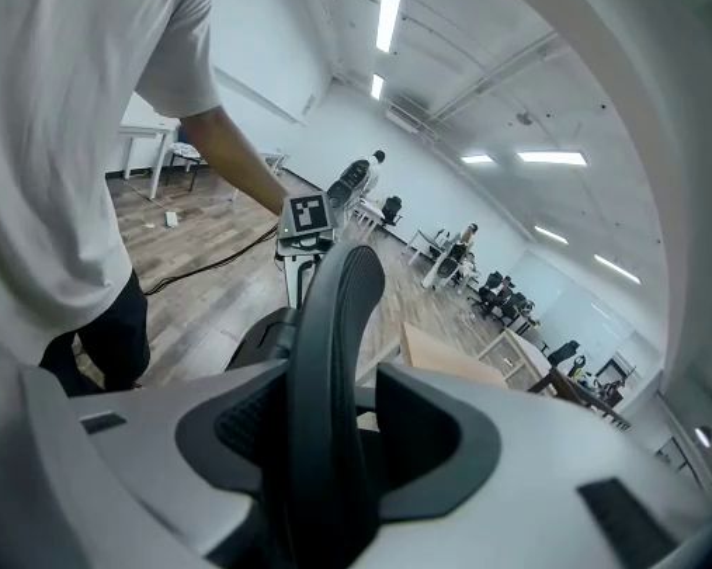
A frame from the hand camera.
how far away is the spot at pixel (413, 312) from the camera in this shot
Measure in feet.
~10.0 feet.
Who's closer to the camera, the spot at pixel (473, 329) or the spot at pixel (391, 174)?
The spot at pixel (473, 329).
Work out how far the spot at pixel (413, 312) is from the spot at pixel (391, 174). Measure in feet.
~13.4 feet.
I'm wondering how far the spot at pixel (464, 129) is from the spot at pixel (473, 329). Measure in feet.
~15.1 feet.
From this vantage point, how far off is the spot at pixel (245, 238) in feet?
~6.6 feet.
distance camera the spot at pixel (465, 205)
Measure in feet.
~17.9 feet.
